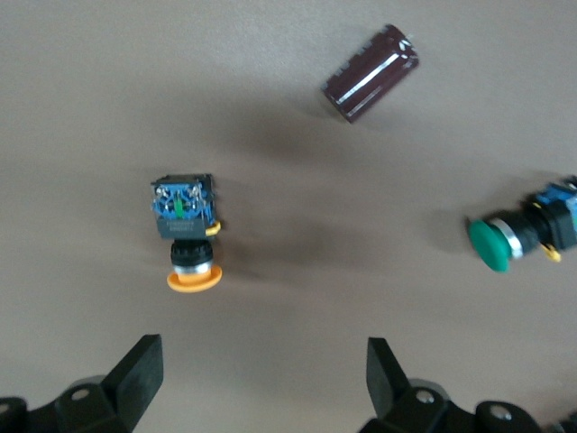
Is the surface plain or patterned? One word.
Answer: Plain
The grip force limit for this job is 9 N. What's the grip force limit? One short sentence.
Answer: The grip force limit is 9 N.
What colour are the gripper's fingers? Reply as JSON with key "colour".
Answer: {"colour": "black"}
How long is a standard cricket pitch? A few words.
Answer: 22 yards, about 20 metres
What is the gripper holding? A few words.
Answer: Nothing, it's empty
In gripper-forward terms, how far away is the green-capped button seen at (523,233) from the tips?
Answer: 0.065 m in the pointing direction.
